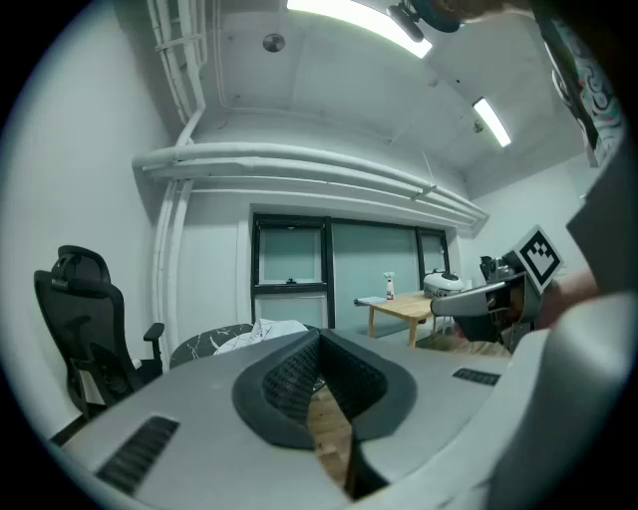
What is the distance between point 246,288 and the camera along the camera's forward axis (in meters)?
1.310

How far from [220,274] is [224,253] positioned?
199mm

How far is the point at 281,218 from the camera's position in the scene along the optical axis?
1.743 m

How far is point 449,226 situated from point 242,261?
137.32 inches

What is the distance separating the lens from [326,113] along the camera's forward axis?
1645mm

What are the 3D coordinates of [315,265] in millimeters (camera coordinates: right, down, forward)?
(-30, 159, 1853)

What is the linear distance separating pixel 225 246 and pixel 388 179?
1838mm

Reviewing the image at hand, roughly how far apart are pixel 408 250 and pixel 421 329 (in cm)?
129.6

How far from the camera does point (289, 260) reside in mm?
1775

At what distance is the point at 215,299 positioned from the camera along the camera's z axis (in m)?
1.195

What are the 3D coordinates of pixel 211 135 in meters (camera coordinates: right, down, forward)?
(-1.215, -1.343, 1.248)

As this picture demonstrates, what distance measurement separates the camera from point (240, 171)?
1153mm

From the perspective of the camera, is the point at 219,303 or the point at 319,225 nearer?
the point at 219,303

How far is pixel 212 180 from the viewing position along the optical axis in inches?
50.27

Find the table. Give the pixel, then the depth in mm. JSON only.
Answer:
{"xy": [204, 346], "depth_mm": 553}

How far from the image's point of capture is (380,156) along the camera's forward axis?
194.4cm

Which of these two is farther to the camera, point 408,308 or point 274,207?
point 274,207
